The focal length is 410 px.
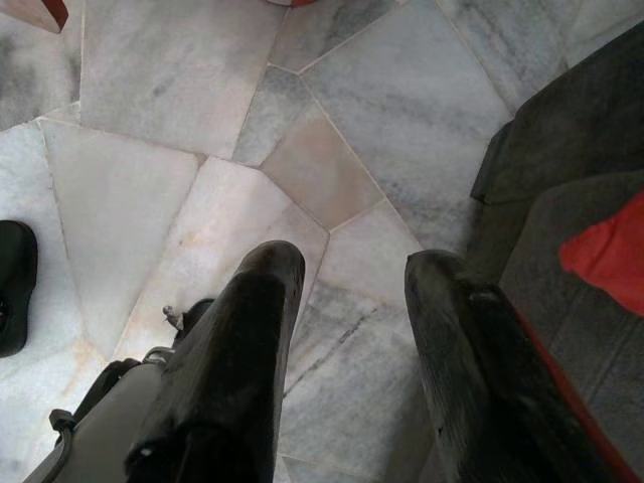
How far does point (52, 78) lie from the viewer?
1.989 feet

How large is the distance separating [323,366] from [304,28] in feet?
1.855

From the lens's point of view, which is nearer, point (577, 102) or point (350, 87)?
point (577, 102)

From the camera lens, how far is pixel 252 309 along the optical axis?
6.7 cm

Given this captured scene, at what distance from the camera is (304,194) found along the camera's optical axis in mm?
671

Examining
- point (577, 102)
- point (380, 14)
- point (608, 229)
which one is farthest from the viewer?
point (380, 14)

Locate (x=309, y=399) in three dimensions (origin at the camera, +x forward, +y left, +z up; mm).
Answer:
(674, 21, -264)

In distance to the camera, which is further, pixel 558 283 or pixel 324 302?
pixel 324 302

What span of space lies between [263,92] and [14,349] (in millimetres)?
541

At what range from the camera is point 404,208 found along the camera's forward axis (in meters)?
0.700

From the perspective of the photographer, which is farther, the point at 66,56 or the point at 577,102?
the point at 66,56

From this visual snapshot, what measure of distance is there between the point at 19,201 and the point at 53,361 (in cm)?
24.6

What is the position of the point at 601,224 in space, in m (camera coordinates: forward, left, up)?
(0.305, -0.212, 0.013)

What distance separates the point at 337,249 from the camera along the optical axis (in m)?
0.681

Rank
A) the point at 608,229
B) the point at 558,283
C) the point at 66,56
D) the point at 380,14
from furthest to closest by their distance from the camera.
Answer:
the point at 380,14 → the point at 66,56 → the point at 558,283 → the point at 608,229

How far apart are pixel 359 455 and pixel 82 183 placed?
629 mm

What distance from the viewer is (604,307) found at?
0.334 m

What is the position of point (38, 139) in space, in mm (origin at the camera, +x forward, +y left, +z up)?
(604, 426, 154)

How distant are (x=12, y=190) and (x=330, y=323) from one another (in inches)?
20.78

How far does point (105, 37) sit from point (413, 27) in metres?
0.503

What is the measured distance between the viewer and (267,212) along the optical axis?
2.170ft

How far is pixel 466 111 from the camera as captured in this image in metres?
0.718

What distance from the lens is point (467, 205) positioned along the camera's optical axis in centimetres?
72.0
